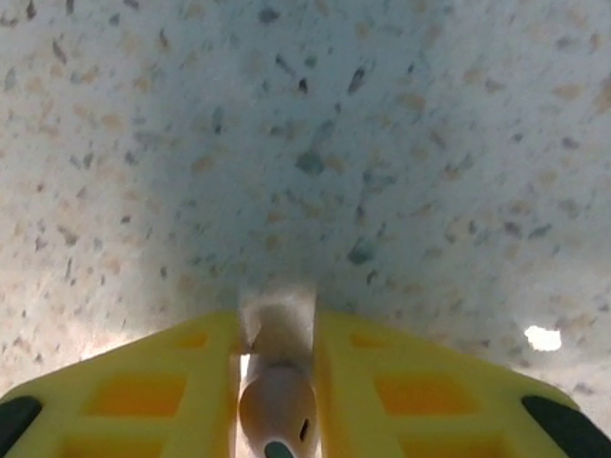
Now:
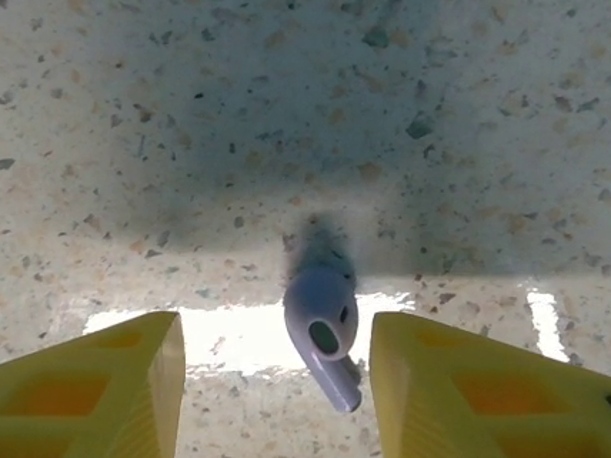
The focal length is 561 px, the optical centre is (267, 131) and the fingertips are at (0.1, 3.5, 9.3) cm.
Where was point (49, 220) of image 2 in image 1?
out of view
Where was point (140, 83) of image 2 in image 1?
[63, 206]
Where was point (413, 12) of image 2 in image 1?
[347, 136]
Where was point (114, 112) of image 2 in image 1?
[38, 235]
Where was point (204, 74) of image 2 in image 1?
[130, 198]
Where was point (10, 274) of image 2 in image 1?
out of view
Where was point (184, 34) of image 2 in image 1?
[106, 158]
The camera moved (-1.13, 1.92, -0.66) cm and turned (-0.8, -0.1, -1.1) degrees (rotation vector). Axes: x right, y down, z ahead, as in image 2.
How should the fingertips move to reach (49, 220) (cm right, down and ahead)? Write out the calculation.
In image 1: out of view, so can't triangulate
Depth by eye ≈ 11.0 cm
Right of the camera = (x - centre x) · depth / focal length = (49 - 267) · 11.0 / 561 = -4.3 cm
Down from the camera = (y - centre y) · depth / focal length = (220 - 131) · 11.0 / 561 = 1.7 cm
From the fingertips = (right, down, depth) - fingertips = (-4.3, 1.7, 11.0) - (0.1, 3.5, 9.3) = (-4.4, -1.8, 1.7) cm
Would closing now pinch that exact spot? no
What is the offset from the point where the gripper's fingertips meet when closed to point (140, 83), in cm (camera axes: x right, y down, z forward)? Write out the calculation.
In image 1: (63, 206)
Lens distortion: small
Without the rotation = (63, 206) rotated by (0.8, 0.1, 1.1) degrees = (63, 194)
Parallax in y = 194 - 83 = 111 px
Pixels from centre = 194 - 131 = 63 px
Depth = (focal length · move down - pixels from centre · move ahead) / parallax = (561 · 1.92 - 63 · (-0.66)) / 111 = (1077.12 - (-41.58)) / 111 = 1118.7 / 111 = 10.1 cm
Right of the camera = (x - centre x) · depth / focal length = (140 - 267) · 10.1 / 561 = -2.3 cm
Down from the camera = (y - centre y) · depth / focal length = (83 - 131) · 10.1 / 561 = -0.9 cm
From the fingertips = (right, down, depth) - fingertips = (-2.3, -0.9, 10.1) - (0.1, 3.5, 9.3) = (-2.4, -4.4, 0.8) cm
Would closing now pinch that exact spot? no
